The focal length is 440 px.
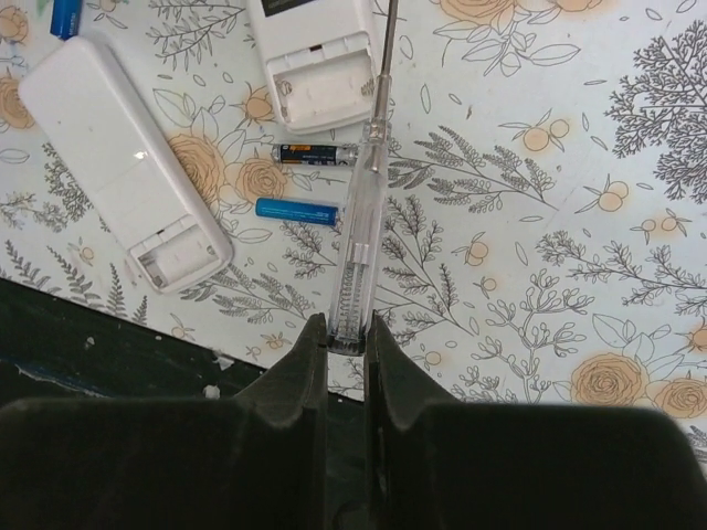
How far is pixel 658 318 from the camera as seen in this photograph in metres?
0.224

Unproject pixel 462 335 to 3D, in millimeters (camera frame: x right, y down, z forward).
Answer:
(61, 37, 245)

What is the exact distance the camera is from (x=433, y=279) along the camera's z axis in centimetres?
23.6

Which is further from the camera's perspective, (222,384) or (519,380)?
(222,384)

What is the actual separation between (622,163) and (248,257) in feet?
0.648

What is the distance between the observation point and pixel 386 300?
9.64 inches

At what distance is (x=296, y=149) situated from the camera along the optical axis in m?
0.216

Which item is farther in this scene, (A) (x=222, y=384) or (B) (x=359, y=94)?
(A) (x=222, y=384)

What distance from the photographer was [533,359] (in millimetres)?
243

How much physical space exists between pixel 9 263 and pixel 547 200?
1.071ft

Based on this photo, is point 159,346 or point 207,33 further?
point 159,346

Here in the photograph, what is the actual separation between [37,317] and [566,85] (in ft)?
1.140

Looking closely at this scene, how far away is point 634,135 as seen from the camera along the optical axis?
0.646ft

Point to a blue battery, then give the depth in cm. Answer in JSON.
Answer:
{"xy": [296, 209], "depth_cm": 22.7}

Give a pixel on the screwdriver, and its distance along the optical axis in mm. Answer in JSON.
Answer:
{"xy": [365, 199], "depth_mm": 129}

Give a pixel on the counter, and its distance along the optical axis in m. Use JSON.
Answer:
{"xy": [552, 221], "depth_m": 0.216}

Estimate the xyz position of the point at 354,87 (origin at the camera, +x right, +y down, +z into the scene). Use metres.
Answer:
(0.000, -0.087, 0.208)

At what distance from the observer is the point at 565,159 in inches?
8.08

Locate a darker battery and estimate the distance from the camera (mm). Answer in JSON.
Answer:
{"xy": [315, 152], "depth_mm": 214}

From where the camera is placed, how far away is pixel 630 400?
0.795ft

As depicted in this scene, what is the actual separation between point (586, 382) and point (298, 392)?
0.714ft
